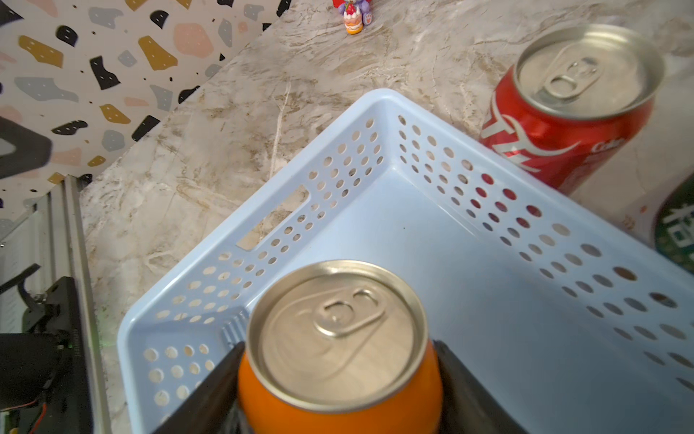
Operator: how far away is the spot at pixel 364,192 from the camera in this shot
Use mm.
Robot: I'd estimate 246 mm.
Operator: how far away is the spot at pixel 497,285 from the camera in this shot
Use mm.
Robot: I'd estimate 185 mm.
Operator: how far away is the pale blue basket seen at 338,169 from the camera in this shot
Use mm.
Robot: I'd estimate 203 mm.
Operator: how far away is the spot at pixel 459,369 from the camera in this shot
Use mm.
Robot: I'd estimate 76 mm.
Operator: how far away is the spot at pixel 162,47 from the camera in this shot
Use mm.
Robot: I'd estimate 411 mm.
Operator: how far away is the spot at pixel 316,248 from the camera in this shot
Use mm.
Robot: I'd estimate 239 mm.
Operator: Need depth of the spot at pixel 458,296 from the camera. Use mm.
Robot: About 189 mm.
